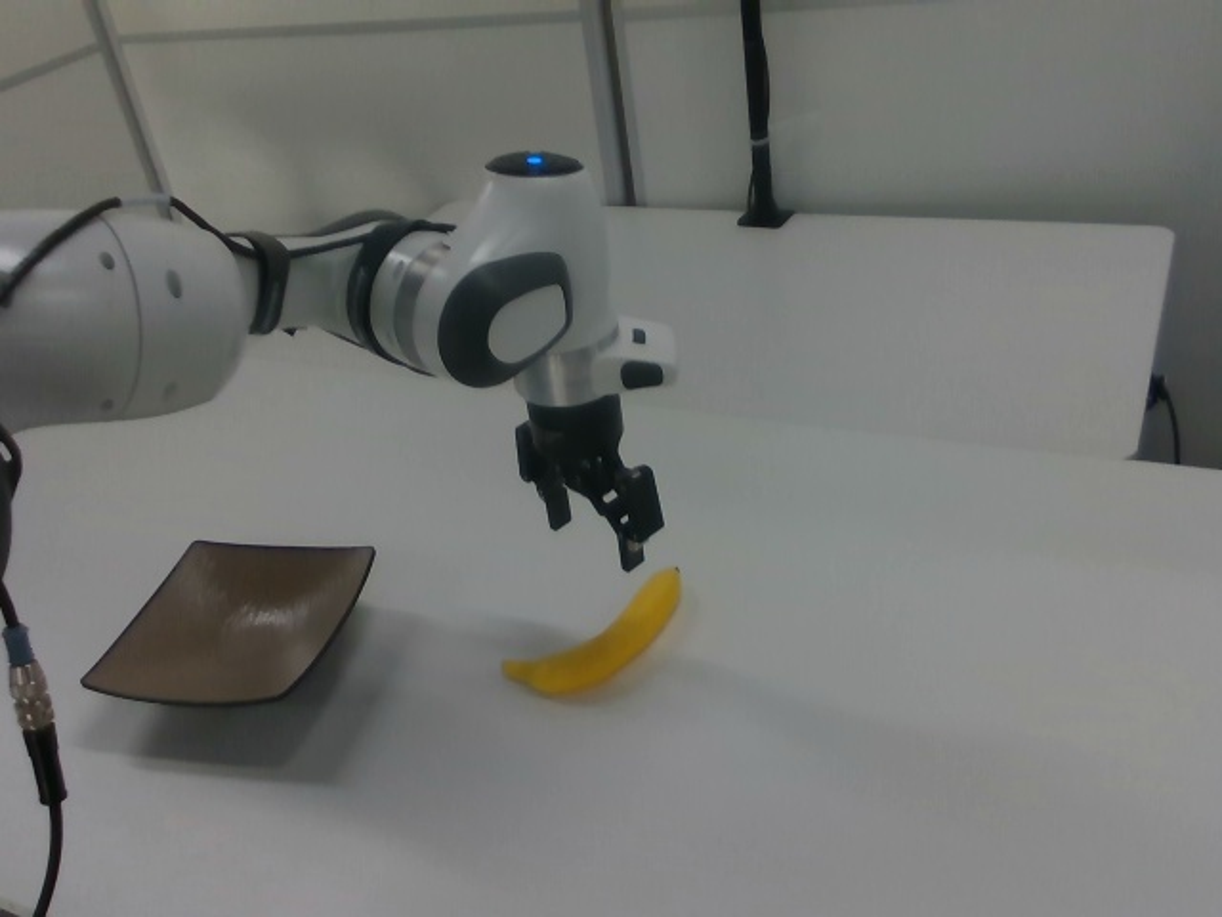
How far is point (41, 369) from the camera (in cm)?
54.5
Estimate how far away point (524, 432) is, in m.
0.978
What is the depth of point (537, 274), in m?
0.772
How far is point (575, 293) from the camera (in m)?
0.822
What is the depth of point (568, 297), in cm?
80.7
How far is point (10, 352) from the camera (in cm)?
53.3
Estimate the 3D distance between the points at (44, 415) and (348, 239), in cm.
29.0
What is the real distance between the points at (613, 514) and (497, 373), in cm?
20.0
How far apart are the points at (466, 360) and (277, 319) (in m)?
0.132
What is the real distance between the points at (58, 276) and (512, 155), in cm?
35.2
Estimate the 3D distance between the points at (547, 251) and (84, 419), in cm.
32.3
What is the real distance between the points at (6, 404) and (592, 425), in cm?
44.2
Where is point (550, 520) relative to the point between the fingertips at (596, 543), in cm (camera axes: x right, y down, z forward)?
-4.0, -1.9, 1.6
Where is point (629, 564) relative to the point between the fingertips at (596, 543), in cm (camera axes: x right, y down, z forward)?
2.7, 1.5, -3.9
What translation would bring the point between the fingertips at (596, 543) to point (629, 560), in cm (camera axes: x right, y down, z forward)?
2.7, 1.1, -4.1
